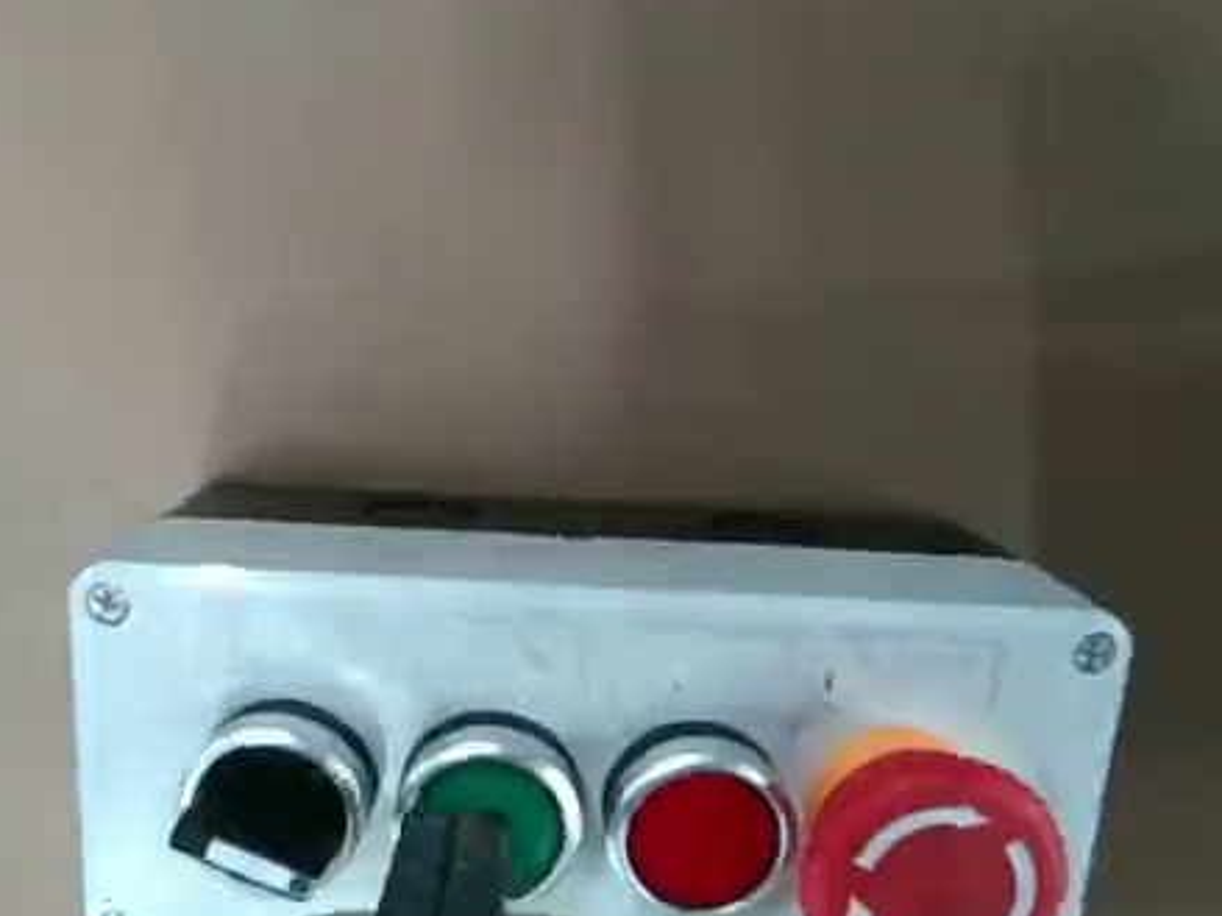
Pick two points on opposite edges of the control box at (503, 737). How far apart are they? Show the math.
True size: about 16.7 cm
Edge pixels: (76, 718), (1107, 765)
Size in pixels = sqrt((1107 - 76)^2 + (765 - 718)^2) = 1032 px
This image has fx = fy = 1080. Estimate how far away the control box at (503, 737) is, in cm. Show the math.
Distance = focal length * true size / size in pixels = 1080 * 16.7 / 1032 = 17.5 cm
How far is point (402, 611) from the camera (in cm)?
17.0
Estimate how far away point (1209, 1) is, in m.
0.210
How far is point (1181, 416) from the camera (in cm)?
22.8
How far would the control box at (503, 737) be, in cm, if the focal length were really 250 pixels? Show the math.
Distance = focal length * true size / size in pixels = 250 * 16.7 / 1032 = 4.0 cm
